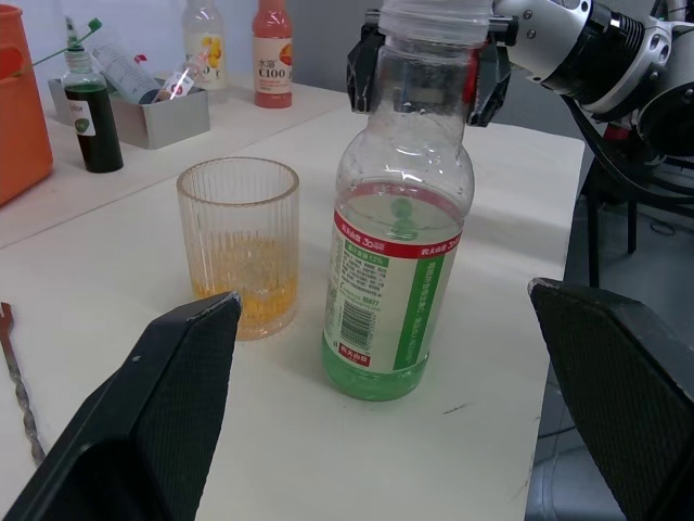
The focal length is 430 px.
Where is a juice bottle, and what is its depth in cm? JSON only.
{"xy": [273, 27], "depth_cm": 65.1}
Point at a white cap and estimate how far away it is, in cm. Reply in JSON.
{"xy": [459, 22], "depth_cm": 15.4}
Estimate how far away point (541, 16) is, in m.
0.27
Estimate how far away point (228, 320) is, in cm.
9.1
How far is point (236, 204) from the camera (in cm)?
22.0
